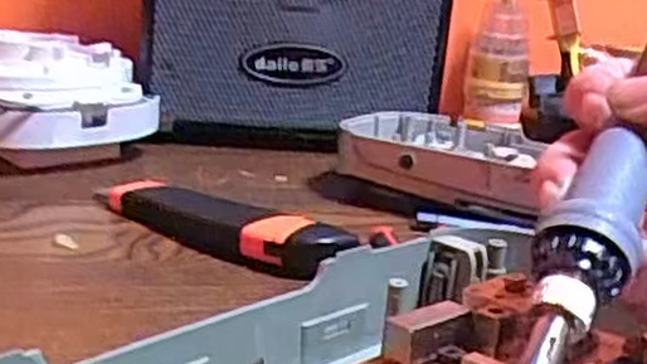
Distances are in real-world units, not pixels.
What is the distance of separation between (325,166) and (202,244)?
0.606ft

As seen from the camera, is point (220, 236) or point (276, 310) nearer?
point (276, 310)

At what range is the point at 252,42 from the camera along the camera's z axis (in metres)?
0.630

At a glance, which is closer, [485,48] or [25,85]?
[25,85]

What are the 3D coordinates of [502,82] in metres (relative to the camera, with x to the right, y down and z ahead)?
(0.141, -0.078, 0.742)

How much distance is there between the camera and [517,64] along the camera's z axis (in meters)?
0.739

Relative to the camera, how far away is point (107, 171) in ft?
1.834

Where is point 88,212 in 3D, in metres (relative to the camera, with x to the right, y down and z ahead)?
(-0.123, 0.016, 0.486)

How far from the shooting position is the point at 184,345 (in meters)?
0.266

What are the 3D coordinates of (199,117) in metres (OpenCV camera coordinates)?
(-0.085, -0.044, 0.641)

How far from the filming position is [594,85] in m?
0.249

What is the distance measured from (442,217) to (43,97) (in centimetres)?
23.8

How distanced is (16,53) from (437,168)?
26.5cm

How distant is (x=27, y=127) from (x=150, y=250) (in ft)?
0.436

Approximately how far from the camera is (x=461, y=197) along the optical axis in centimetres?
51.8

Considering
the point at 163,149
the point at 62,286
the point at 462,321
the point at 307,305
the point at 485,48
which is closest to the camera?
the point at 462,321

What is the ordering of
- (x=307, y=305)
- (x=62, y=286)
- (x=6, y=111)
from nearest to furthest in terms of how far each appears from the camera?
1. (x=307, y=305)
2. (x=62, y=286)
3. (x=6, y=111)

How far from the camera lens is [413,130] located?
0.621 meters

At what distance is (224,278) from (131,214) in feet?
0.270

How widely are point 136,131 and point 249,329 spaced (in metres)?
0.315

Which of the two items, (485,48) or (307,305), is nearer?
(307,305)

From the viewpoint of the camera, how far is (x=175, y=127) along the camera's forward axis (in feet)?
2.093

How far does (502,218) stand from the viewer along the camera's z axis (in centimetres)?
51.4
